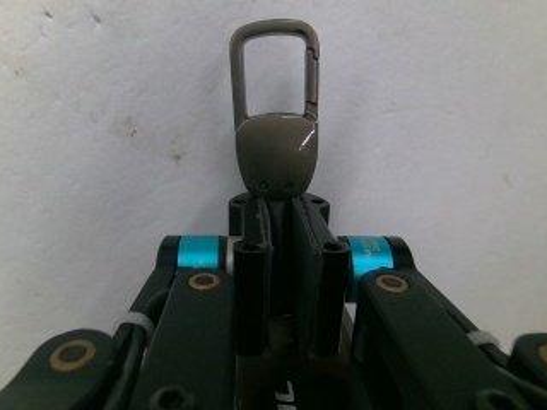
In the actual world, the surface at (x=164, y=164) is how far from the grey-brown metal carabiner clip at (x=276, y=103)?
about 3.8 cm

please estimate depth for the surface at (x=74, y=156)
about 10.7 cm

What's the camera depth reading for the grey-brown metal carabiner clip at (x=276, y=103)?
about 11.2 cm

what depth is the surface at (x=190, y=142) at
about 11.1 cm

From the camera, how far is the surface at (x=134, y=291)?
about 11.4 cm

Find out if the surface at (x=159, y=43) is farther than 14 cm from the camera
no

Is it the surface at (x=164, y=164) or the surface at (x=277, y=28) that's farther from the camera?
the surface at (x=164, y=164)

